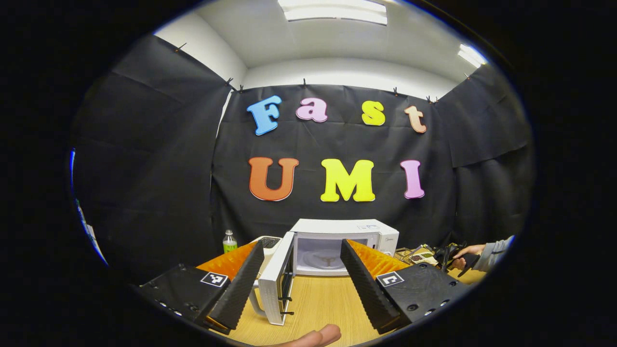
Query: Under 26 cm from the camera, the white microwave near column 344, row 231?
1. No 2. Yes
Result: 1. No
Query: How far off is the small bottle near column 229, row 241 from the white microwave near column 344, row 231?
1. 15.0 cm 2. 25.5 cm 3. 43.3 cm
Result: 3. 43.3 cm
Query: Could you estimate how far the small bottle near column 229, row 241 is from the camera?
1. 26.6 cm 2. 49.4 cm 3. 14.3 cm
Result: 2. 49.4 cm
